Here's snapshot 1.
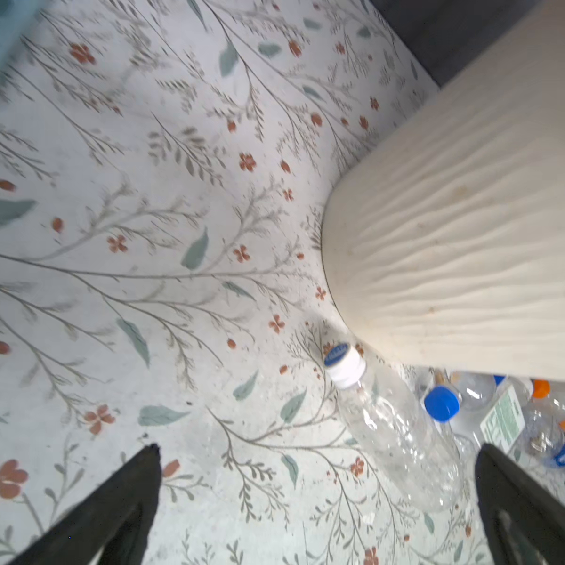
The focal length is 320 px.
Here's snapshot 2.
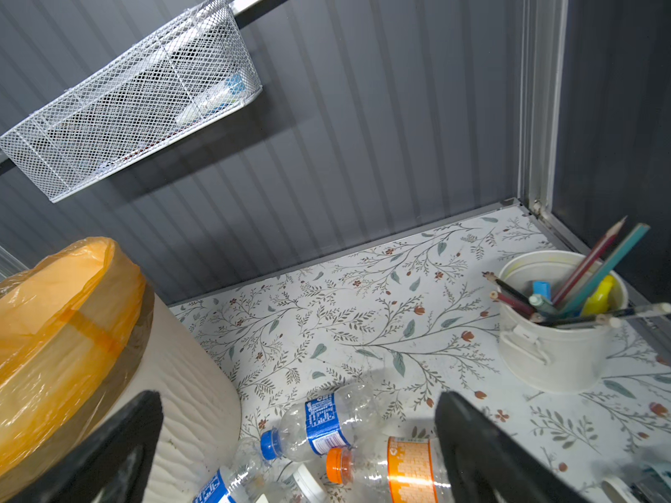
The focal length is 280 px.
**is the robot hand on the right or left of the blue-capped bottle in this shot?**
right

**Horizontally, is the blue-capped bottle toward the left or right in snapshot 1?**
right

